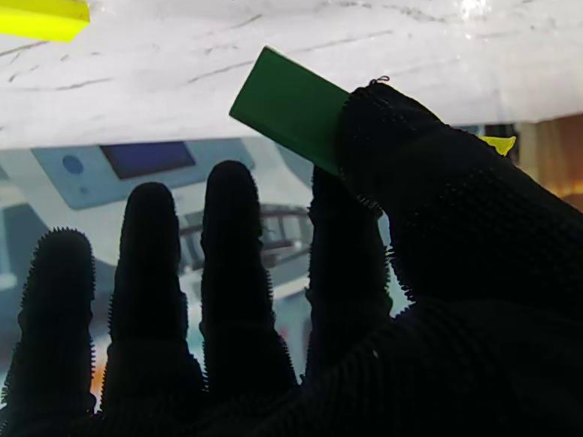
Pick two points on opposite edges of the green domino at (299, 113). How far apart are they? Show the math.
Real size ≈ 1.9 cm
Edge pixels: (282, 145), (321, 76)
Apparent size = √((321 − 282)² + (145 − 76)²) = 79 px
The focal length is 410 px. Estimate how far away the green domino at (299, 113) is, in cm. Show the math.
Distance = focal length × real size / apparent size = 410 × 1.9 / 79 = 9.9 cm
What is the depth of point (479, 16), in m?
0.174
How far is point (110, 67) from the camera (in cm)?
19.5
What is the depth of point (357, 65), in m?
0.231
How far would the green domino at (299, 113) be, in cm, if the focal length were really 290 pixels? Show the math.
Distance = focal length × real size / apparent size = 290 × 1.9 / 79 = 7.0 cm
